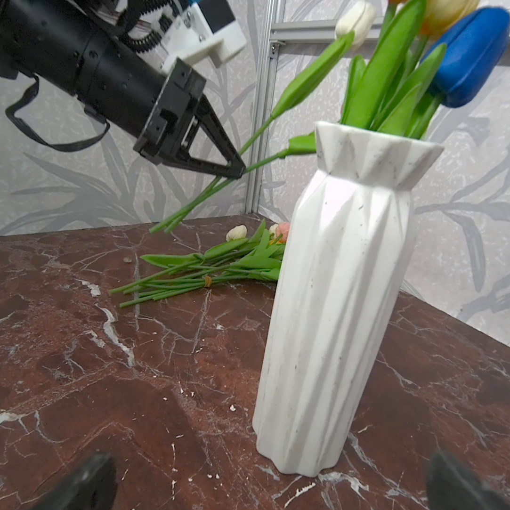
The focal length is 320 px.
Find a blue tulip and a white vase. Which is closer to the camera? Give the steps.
Blue tulip: pixel (474, 40), depth ≈ 15.5 cm
White vase: pixel (349, 248), depth ≈ 17.6 cm
Depths: 15.5 < 17.6
Closer to the camera: blue tulip
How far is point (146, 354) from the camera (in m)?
0.350
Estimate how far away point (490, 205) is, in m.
0.508
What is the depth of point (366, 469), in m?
0.275
